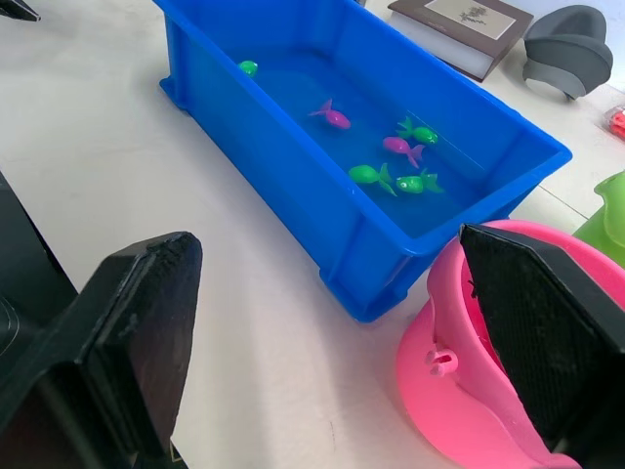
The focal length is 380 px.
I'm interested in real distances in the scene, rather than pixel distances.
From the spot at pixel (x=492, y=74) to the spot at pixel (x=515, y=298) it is 0.60 metres.
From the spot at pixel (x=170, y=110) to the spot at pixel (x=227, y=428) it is 0.27 metres.
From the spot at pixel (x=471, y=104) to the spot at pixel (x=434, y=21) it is 0.29 metres.
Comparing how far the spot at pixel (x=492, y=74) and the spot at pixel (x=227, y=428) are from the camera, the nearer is the spot at pixel (x=227, y=428).
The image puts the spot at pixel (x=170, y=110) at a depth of 0.34 metres.
